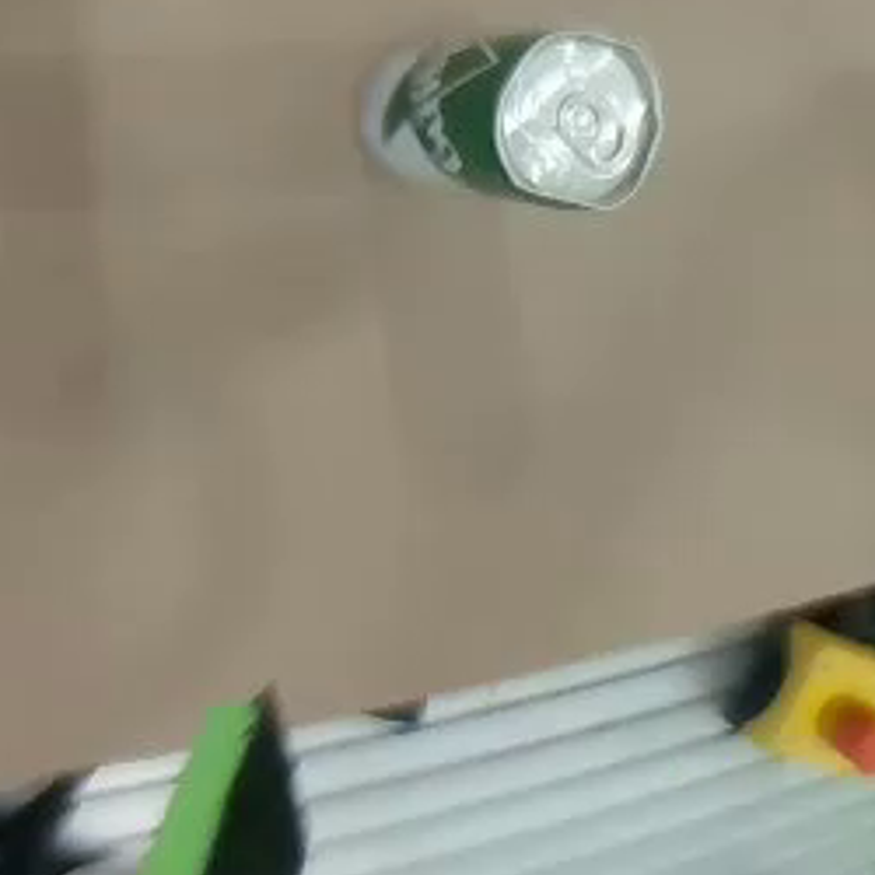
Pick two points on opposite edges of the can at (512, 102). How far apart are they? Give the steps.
True size ≈ 4.5 cm
Endpoints: (512, 36), (512, 197)
Size in the image = 197 - 36 = 161 px
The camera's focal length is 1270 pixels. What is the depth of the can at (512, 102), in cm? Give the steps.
Distance from the camera = focal length * true size / size in the image = 1270 * 4.5 / 161 = 35.5 cm
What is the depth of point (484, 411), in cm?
49.4
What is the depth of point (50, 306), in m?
0.415
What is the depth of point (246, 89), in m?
0.429
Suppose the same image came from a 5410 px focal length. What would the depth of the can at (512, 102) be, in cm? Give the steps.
Distance from the camera = focal length * true size / size in the image = 5410 * 4.5 / 161 = 151.2 cm
